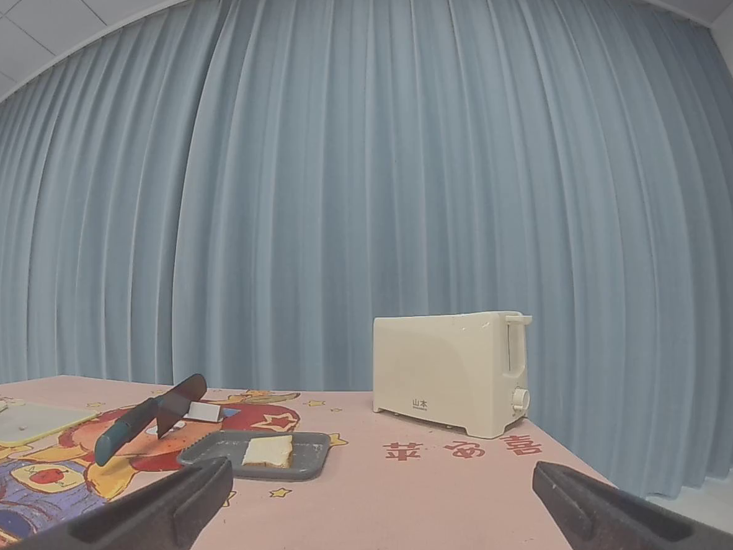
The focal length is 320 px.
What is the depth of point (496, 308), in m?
1.181
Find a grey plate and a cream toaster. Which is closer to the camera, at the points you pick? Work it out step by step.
Grey plate: at (230, 444), depth ≈ 36.3 cm
Cream toaster: at (453, 368), depth ≈ 41.8 cm
Comparison: 36.3 < 41.8
Closer to the camera: grey plate
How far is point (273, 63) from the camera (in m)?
1.288
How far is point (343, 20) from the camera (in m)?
1.297
